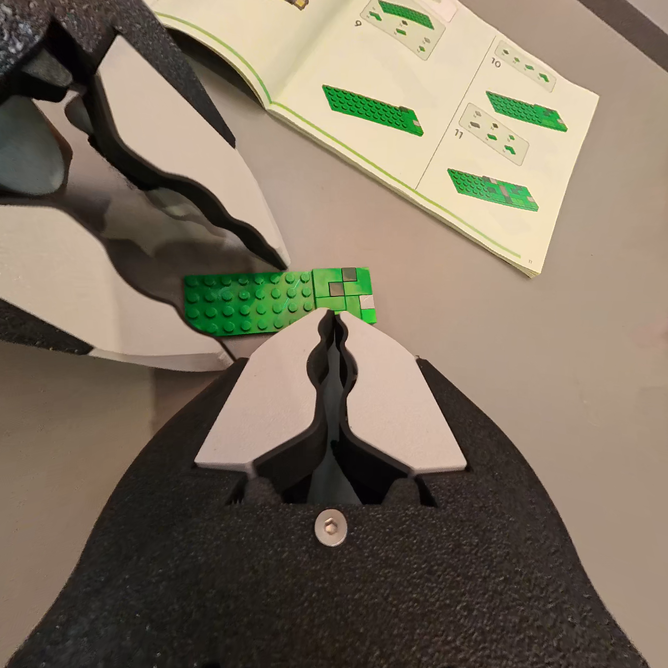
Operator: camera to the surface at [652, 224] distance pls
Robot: Approximately 21.9cm
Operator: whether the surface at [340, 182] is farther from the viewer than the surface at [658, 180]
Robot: Nope
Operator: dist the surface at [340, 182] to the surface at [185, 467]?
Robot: Approximately 16.7cm
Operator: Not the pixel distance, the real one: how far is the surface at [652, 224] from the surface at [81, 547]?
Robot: Approximately 40.7cm
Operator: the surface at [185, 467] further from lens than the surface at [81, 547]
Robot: Nope
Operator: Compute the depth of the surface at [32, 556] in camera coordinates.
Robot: Approximately 11.2cm
